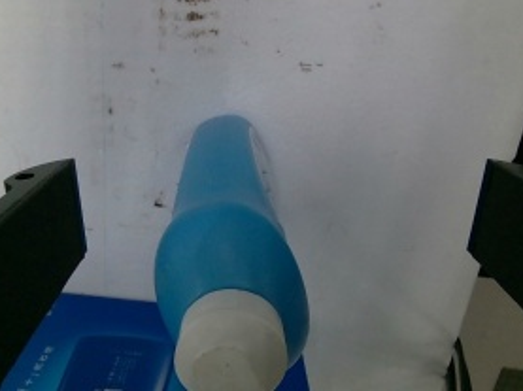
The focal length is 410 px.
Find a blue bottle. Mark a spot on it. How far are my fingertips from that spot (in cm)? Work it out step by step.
Where the fingertips would meet: at (274, 191), depth ≈ 11.4 cm
Blue bottle: at (229, 282), depth ≈ 12.6 cm
Forward = object depth − fingertip depth = 12.6 − 11.4 = 1.2 cm
Right of the fingertips ≈ -1.3 cm
Down from the fingertips ≈ 2.9 cm
Straight-line distance = √(forward² + right² + down²) = √(1.2² + (-1.3)² + 2.9²) = 3.4 cm
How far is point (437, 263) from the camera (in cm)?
32.6
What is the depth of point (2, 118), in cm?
28.6
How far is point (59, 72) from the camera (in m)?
0.277
